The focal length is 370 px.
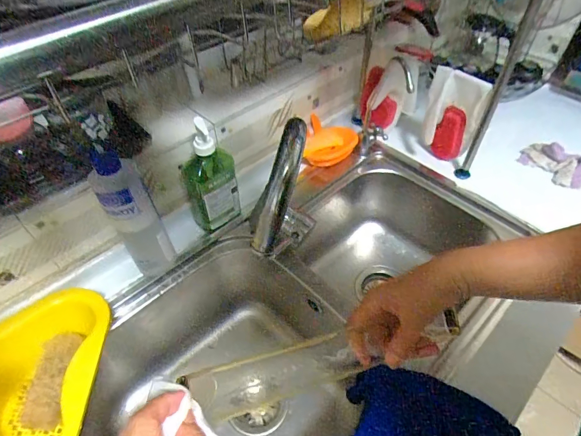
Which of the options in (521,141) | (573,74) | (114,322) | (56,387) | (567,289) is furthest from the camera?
(521,141)

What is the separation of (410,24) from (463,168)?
1.130ft

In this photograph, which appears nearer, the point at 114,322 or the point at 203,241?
the point at 114,322

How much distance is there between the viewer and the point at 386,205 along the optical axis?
0.87 meters

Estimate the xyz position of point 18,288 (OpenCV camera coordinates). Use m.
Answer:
(-0.384, 0.099, 0.521)

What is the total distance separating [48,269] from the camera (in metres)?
0.54

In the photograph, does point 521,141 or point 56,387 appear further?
point 521,141

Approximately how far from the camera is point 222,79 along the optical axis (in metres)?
0.70

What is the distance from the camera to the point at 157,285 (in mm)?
593

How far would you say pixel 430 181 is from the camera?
0.76 metres

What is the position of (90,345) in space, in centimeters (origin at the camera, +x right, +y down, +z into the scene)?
(-25.5, 16.3, 47.3)

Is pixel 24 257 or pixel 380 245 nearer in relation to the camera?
pixel 24 257

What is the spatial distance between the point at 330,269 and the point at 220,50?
1.631 feet

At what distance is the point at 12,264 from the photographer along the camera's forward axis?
0.49m

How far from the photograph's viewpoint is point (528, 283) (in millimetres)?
386

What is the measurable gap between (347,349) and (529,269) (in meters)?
0.20

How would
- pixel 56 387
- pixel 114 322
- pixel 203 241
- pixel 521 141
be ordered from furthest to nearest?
pixel 521 141
pixel 203 241
pixel 114 322
pixel 56 387

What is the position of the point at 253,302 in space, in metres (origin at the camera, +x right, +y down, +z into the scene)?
(-0.075, 0.172, 0.755)

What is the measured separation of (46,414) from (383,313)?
1.314 ft

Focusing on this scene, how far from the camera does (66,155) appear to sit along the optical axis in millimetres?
501

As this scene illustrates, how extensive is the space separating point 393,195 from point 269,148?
315 millimetres

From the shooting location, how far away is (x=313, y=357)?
36.6 centimetres

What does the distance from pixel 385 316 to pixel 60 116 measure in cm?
47.1
